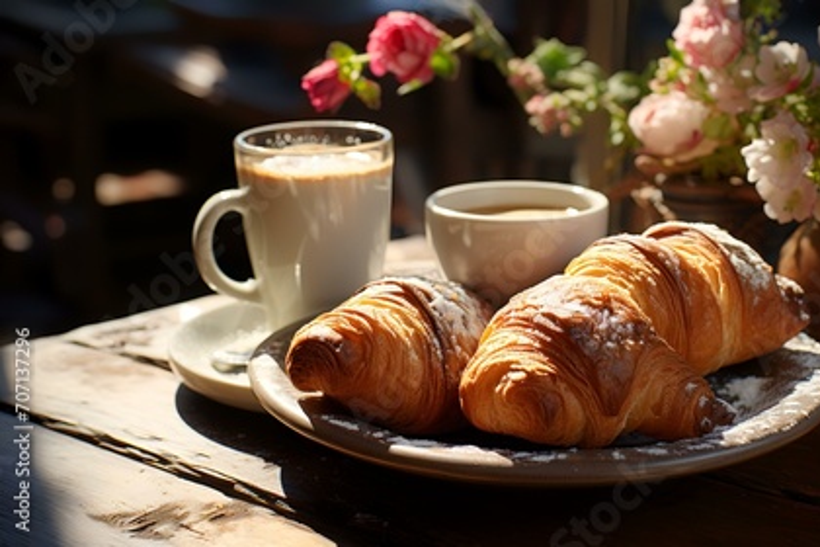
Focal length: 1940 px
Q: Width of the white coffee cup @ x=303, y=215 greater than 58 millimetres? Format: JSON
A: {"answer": true}
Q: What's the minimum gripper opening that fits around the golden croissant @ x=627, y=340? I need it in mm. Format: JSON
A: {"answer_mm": 88}
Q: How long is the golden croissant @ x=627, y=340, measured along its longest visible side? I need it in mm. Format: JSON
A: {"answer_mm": 149}
